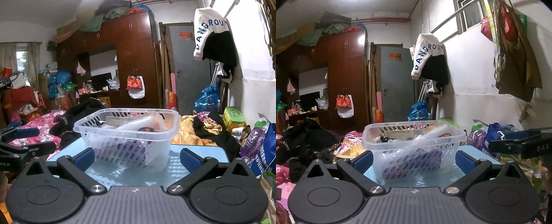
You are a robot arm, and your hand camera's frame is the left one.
> Looking from the camera, how much further away is the point at column 186, row 30 than the point at column 84, row 134?
1.94 m
> What's the straight distance from the basket at column 128, row 139 over to the point at column 186, row 30?
2.84 m
> In this picture, how far from the camera is the basket at column 128, row 139?
0.31 m
> What depth would a depth sensor at the camera report for the point at column 172, row 165?
0.35 m
> Check if the point at column 214, row 89 is closer to camera than the point at column 27, row 72.
Yes
> does the point at column 86, row 31 exceed 4 m in distance from the camera
No
> How far away from the viewer does the point at column 22, row 112 sit?
2.07 m
> how far the point at column 22, row 112 from the point at column 84, row 134
2.86 m
